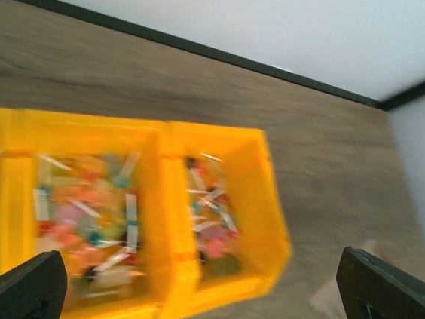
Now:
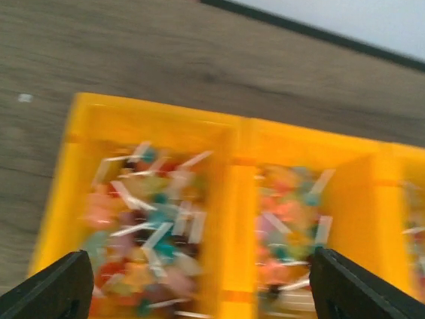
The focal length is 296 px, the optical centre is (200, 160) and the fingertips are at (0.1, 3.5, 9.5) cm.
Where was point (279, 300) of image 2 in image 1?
[96, 281]
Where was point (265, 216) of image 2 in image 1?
[76, 204]
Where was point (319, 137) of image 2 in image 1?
[105, 122]
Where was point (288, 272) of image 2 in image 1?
[102, 253]
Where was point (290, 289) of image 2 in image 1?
[104, 268]
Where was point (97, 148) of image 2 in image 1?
out of view
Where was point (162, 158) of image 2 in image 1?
out of view
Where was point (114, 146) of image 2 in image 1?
out of view
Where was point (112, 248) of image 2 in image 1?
out of view
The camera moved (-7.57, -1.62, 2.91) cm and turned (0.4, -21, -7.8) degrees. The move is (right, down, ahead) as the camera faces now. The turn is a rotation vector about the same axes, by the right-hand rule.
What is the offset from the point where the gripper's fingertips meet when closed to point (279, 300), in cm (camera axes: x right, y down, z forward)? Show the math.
Match in image 1: (96, 281)
Lens distortion: small
Corrected for the turn = (96, 281) rotated by (-0.4, 21, 7.8) degrees = (194, 268)
Parallax in x = 194 - 279 = -85 px
Pixels from centre = 194 - 200 = -6 px
Depth = (focal length · move right - pixels from centre · move ahead) / parallax = (296 · (-7.57) - (-6) · 2.91) / (-85) = (-2240.72 - (-17.46)) / (-85) = -2223.26 / (-85) = 26.2 cm
Right of the camera ≈ 7.1 cm
Down from the camera ≈ 12.5 cm
Offset = (right, down, depth) - fingertips = (7.1, 12.5, 26.2) - (0.1, 3.5, 9.5) = (7.0, 9.0, 16.7) cm
Is that point where the fingertips would close? no
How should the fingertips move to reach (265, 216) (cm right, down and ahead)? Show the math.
Match in image 1: (76, 204)
Lens distortion: small
Corrected for the turn = (76, 204) rotated by (-0.4, 21, 7.8) degrees = (186, 194)
Parallax in x = 186 - 265 = -79 px
Pixels from centre = 186 - 200 = -14 px
Depth = (focal length · move right - pixels from centre · move ahead) / parallax = (296 · (-7.57) - (-14) · 2.91) / (-79) = (-2240.72 - (-40.74)) / (-79) = -2199.98 / (-79) = 27.8 cm
Right of the camera = (x - centre x) · depth / focal length = (265 - 200) · 27.8 / 296 = 6.1 cm
Down from the camera = (y - centre y) · depth / focal length = (216 - 160) · 27.8 / 296 = 5.3 cm
Offset = (right, down, depth) - fingertips = (6.1, 5.3, 27.8) - (0.1, 3.5, 9.5) = (6.0, 1.8, 18.3) cm
Is that point where the fingertips would close? no
